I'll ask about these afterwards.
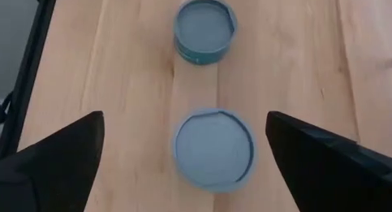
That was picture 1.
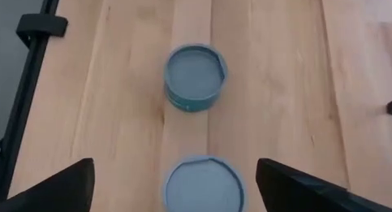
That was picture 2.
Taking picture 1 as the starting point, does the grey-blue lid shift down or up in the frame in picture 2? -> down
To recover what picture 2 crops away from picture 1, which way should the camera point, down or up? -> down
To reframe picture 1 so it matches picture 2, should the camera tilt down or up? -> up
